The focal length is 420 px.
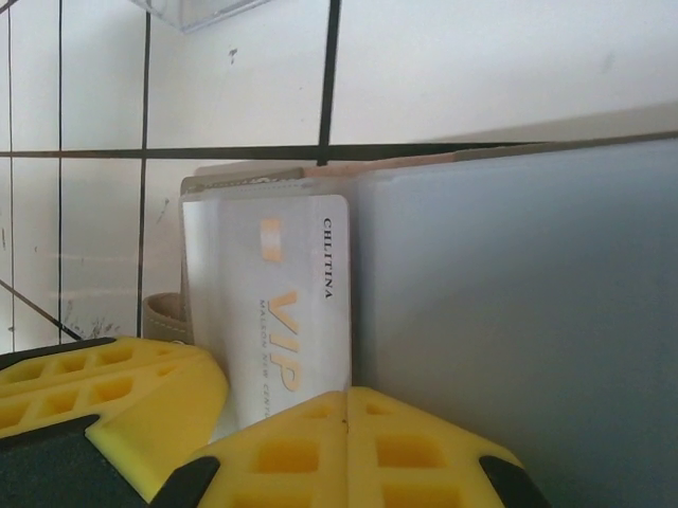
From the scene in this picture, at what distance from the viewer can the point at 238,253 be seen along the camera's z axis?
0.378 feet

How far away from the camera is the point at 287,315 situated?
0.105 meters

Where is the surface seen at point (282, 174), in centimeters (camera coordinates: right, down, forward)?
(-1.6, -2.4, 11.9)

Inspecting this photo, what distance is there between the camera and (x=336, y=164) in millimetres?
107

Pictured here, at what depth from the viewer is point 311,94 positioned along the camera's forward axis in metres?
0.111

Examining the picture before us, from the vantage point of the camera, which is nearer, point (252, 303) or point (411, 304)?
point (411, 304)

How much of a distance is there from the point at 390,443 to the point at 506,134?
6.1 cm

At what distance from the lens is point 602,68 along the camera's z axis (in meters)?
0.070

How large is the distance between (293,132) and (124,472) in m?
0.095

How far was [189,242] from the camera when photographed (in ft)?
0.429

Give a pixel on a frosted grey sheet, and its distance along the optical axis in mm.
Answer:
(507, 318), 77 mm

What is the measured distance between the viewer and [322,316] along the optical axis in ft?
0.319

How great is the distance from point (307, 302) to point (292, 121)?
5.2 cm

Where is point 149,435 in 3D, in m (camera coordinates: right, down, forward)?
(-0.047, 0.044, 0.103)

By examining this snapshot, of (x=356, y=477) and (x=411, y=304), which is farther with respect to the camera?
(x=411, y=304)

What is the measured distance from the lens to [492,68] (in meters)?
0.081

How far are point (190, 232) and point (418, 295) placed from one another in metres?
0.077

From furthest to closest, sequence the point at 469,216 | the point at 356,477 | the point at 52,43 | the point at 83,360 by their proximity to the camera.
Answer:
the point at 52,43 → the point at 83,360 → the point at 469,216 → the point at 356,477
